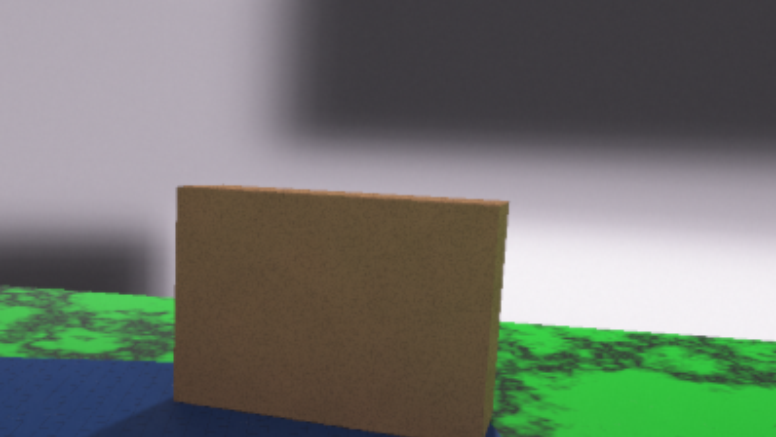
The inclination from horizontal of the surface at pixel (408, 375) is 90°.
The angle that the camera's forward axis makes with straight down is 86°.
